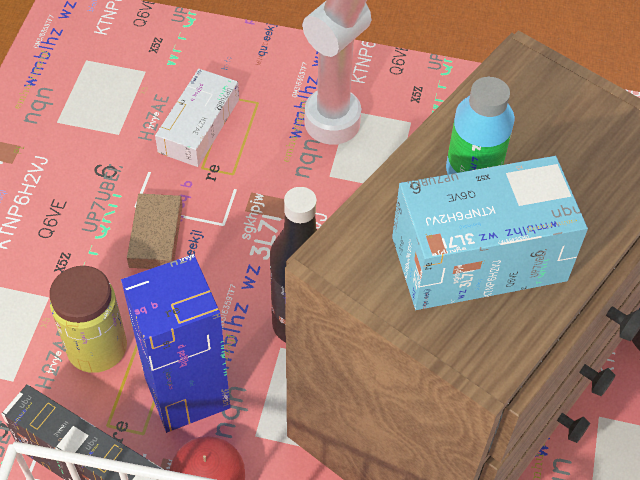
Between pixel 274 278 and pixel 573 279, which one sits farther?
pixel 274 278

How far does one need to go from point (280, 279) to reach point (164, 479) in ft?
0.908

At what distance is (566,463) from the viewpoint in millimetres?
1152

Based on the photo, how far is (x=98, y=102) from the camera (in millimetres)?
1407

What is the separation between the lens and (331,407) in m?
1.026

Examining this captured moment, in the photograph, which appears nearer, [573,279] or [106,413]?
[573,279]

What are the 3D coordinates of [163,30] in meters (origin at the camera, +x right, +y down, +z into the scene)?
(-0.206, -0.276, 1.477)

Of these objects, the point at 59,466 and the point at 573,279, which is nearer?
the point at 573,279

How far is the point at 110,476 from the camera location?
103.8 centimetres

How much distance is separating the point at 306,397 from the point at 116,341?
23.5 cm

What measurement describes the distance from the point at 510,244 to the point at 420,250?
66mm

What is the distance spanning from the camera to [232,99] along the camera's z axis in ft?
4.553

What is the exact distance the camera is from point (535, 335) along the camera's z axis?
861 millimetres

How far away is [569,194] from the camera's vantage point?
2.764 feet

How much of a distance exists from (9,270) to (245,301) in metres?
0.270

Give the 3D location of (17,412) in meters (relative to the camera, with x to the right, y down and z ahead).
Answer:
(-0.289, 0.165, 1.072)

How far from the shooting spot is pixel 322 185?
1.342 meters
